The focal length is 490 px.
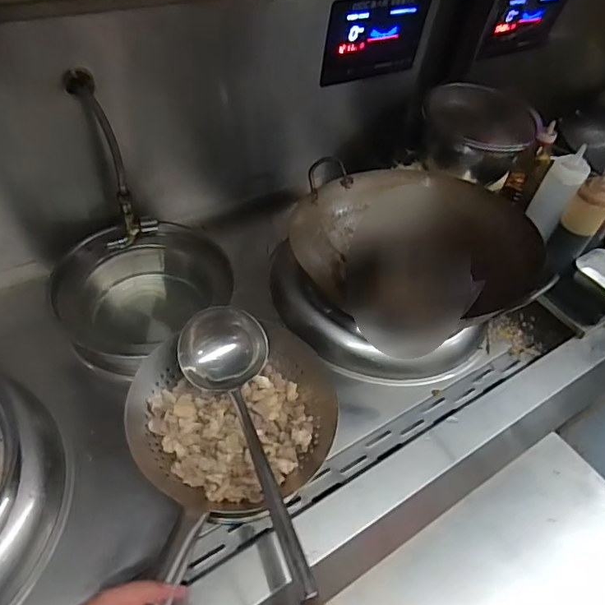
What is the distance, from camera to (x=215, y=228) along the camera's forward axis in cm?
109.5

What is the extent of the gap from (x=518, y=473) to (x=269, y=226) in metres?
0.72

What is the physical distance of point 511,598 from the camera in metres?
0.67

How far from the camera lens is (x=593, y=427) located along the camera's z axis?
6.471ft

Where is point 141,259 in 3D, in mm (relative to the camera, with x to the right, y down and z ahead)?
(-304, -81, 925)

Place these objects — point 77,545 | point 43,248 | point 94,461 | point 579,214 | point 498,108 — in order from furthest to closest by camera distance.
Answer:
point 498,108
point 43,248
point 579,214
point 94,461
point 77,545

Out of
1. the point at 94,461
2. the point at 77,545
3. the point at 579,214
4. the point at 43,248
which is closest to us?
the point at 77,545

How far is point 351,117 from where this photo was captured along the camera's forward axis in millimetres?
1326

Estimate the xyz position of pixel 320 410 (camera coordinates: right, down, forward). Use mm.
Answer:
(27, 162, 736)

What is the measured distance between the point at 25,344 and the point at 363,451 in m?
0.66

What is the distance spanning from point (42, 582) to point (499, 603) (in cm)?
59.7

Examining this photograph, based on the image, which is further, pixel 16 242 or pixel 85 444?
pixel 16 242

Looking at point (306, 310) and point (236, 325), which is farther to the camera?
point (306, 310)

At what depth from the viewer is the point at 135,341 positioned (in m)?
0.92

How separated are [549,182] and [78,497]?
936 millimetres

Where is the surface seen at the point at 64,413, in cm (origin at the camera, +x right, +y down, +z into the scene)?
(-38.1, 17.8, 77.6)

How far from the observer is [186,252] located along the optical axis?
2.939 ft

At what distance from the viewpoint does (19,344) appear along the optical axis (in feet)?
3.01

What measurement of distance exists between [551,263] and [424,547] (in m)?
0.57

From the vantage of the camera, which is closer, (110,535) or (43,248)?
(110,535)

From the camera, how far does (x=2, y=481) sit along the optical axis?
0.61 meters

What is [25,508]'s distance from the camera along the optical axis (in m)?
0.63

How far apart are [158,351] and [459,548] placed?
519 mm
